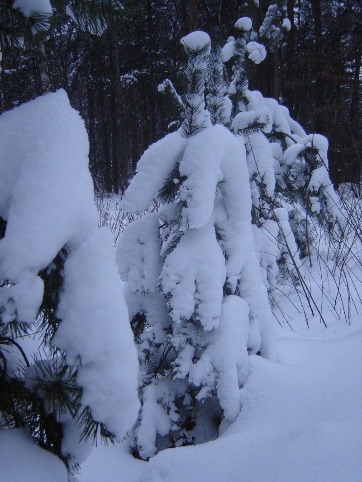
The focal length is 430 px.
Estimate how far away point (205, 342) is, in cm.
174.1
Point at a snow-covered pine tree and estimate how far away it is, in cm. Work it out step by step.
Pixel: (192, 274)
Endpoints: (189, 442), (197, 31)
Span in pixels = √((197 − 189)² + (442 − 31)²) = 411 px
Real span ≈ 167.6 cm
Depth = focal length × real span / span in pixels = 430 × 167.6 / 411 = 175.3 cm
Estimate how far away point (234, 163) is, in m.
1.708
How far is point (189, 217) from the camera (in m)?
1.607
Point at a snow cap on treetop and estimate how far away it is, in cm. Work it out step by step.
Pixel: (197, 41)
Endpoints: (181, 39), (210, 43)
Span in pixels = √((210 − 181)² + (43 − 39)²) = 29 px
Real span ≈ 11.8 cm
Depth = focal length × real span / span in pixels = 430 × 11.8 / 29 = 175.0 cm
